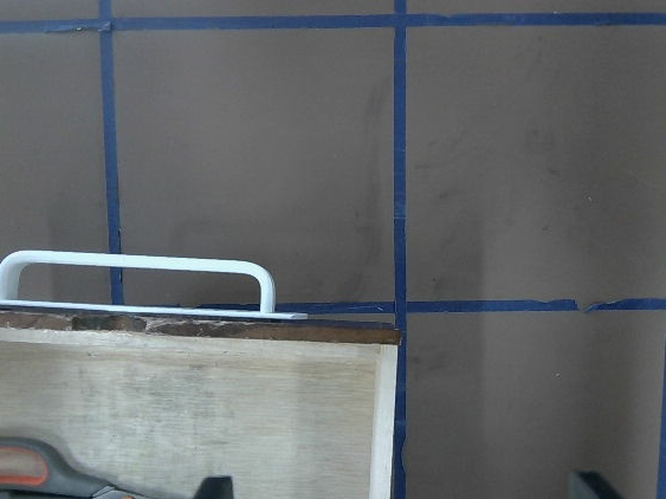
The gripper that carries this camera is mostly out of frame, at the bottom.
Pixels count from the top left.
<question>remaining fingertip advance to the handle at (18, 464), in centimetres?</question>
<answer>About 17.9 centimetres</answer>
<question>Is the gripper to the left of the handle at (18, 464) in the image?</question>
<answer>Nope</answer>
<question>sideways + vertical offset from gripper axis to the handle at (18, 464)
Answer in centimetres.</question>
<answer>Left: 22.6 centimetres, down: 7.2 centimetres</answer>
